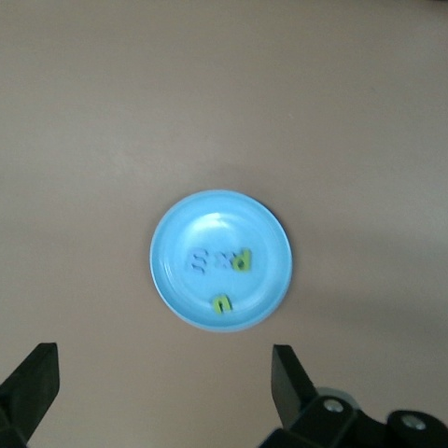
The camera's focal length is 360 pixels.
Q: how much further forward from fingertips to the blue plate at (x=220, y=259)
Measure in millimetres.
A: Approximately 361 millimetres.
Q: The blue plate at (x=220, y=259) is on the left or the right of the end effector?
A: Right.
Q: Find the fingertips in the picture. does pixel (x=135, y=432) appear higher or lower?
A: Lower.
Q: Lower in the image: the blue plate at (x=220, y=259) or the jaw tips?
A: The jaw tips.
